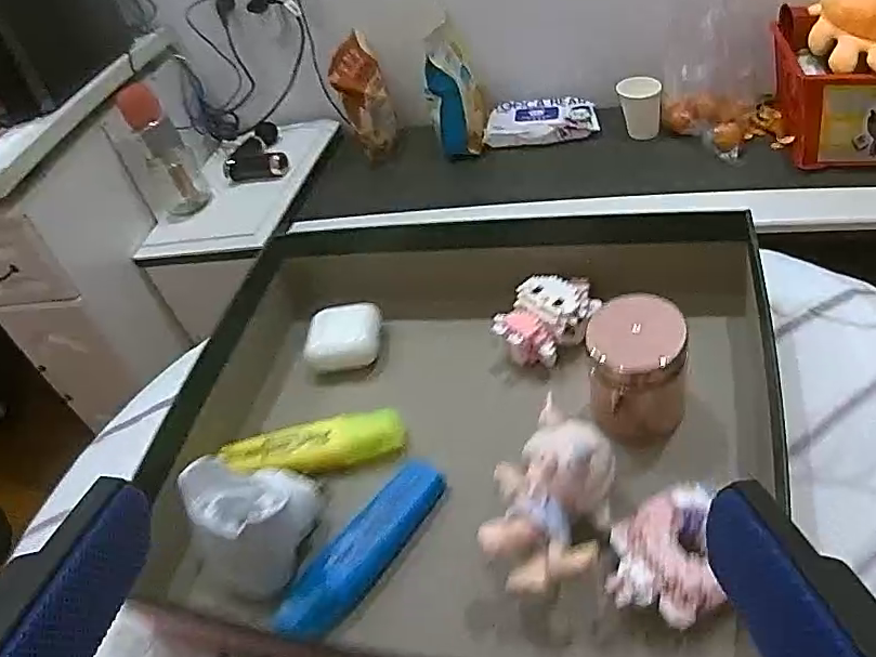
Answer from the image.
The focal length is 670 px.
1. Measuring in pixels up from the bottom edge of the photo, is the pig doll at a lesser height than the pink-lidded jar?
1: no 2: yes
2: yes
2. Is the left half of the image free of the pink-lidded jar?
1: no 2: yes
2: yes
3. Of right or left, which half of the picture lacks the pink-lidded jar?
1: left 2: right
1: left
